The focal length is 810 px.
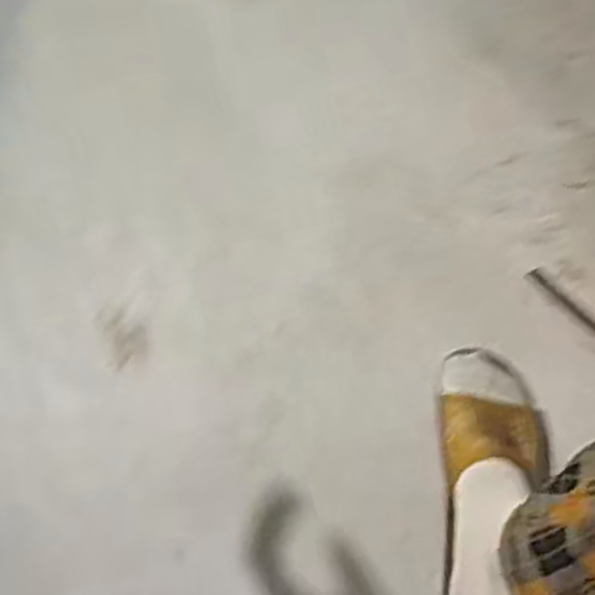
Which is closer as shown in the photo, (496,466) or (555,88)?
(496,466)

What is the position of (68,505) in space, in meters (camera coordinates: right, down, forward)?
(-0.193, 0.174, 0.712)

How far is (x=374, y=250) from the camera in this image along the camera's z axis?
0.76 metres

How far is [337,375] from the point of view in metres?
0.73

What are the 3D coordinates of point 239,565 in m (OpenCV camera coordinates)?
(-0.048, 0.225, 0.706)

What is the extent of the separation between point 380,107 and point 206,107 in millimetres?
173

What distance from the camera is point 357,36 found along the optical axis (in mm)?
800

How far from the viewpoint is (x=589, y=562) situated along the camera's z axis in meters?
0.49

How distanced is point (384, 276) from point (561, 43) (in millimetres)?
282

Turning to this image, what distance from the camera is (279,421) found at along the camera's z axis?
732mm

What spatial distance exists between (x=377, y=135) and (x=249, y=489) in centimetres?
35.0

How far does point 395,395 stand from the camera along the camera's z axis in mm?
724

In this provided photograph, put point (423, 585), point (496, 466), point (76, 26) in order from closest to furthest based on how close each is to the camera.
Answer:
point (496, 466) < point (423, 585) < point (76, 26)

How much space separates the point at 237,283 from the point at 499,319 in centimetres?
24.4

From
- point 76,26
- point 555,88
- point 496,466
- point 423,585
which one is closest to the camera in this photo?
point 496,466

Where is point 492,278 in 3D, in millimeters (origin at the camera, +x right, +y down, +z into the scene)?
(177, -18, 732)

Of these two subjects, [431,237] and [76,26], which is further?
[76,26]

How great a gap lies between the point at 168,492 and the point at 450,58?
483mm

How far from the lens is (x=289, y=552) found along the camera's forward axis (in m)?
0.70

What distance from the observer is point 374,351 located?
73.4cm

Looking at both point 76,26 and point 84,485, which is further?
point 76,26

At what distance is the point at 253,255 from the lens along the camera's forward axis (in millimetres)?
777

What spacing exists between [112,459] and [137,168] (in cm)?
27.5
